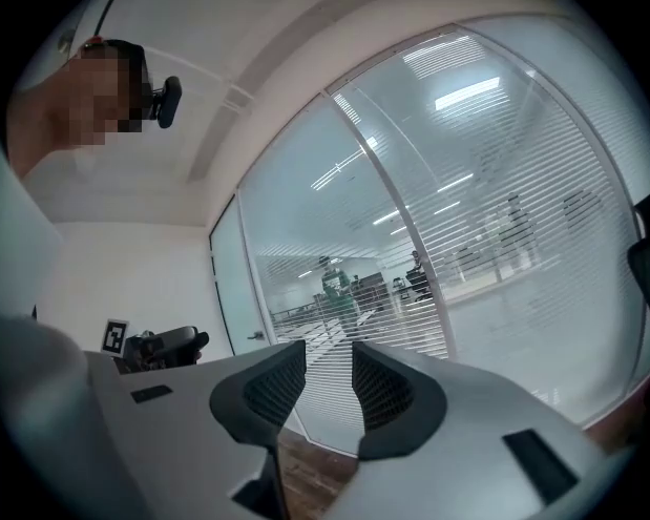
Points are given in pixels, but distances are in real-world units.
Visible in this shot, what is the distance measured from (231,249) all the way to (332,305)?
1.06 meters

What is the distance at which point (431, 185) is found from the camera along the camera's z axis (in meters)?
0.44

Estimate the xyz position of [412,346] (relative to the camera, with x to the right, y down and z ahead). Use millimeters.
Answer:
(306, 301, 474)

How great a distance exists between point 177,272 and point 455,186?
2.19m

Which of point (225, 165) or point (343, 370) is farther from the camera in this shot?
point (225, 165)

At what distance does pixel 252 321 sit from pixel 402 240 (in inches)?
44.56

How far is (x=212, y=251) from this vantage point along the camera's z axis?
5.200 ft

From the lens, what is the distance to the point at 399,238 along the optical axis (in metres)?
0.51

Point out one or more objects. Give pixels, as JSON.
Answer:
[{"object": "blinds", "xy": [489, 235]}]

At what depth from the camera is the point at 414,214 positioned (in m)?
0.47

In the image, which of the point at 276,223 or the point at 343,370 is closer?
the point at 343,370

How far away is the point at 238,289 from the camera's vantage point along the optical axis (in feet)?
3.91

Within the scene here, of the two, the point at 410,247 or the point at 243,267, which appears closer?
the point at 410,247

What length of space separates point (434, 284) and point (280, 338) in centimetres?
86.5

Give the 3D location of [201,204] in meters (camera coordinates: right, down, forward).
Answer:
(-1.655, -0.752, 1.747)

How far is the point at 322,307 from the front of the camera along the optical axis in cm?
70.7

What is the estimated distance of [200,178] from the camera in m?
1.80

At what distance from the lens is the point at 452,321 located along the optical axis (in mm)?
400
